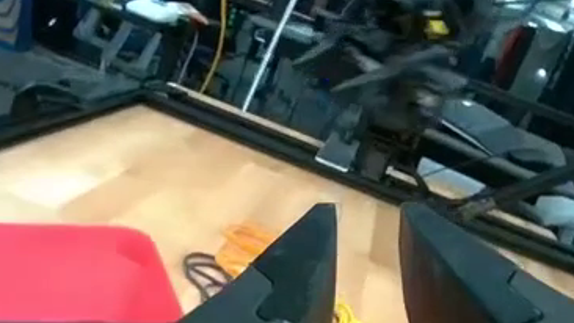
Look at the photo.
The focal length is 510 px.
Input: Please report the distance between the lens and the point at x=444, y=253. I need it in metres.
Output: 0.079
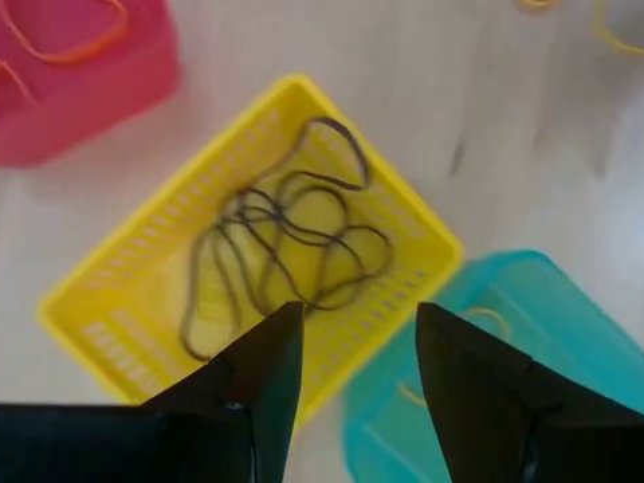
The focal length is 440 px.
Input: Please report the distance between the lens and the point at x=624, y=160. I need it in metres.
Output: 0.266
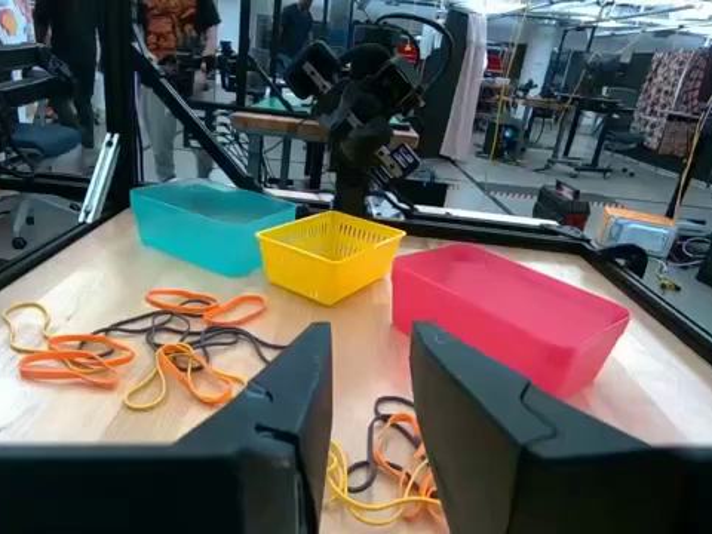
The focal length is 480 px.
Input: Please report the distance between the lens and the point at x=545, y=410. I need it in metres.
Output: 0.069
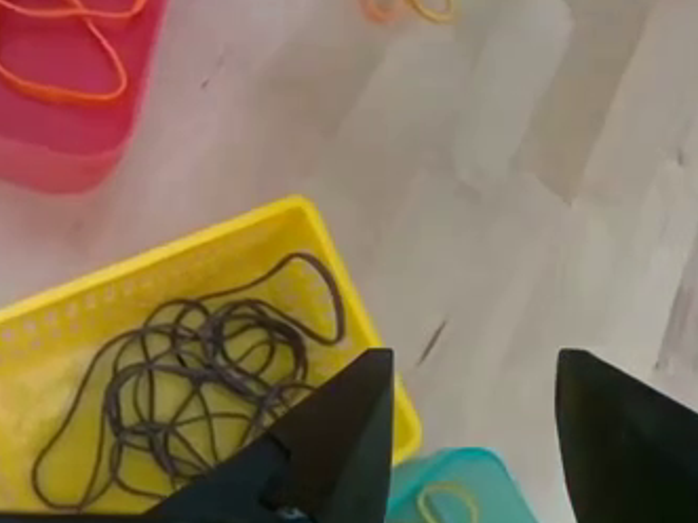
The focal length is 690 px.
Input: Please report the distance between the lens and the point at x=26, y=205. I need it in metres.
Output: 0.293
